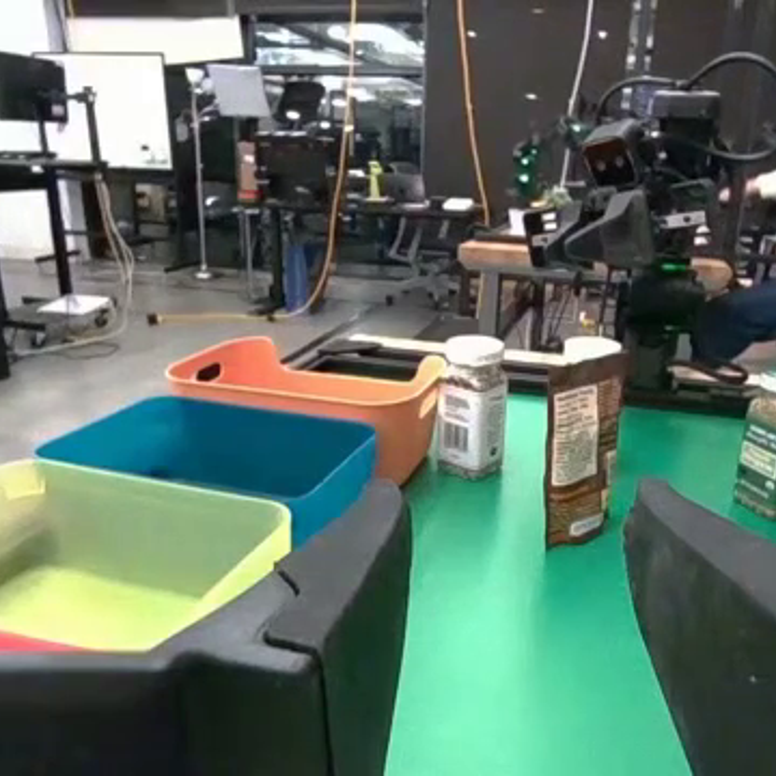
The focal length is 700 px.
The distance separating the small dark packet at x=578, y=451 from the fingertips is 348 millimeters.
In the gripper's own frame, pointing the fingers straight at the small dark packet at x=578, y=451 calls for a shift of 71 millimeters to the right and 133 millimeters down.
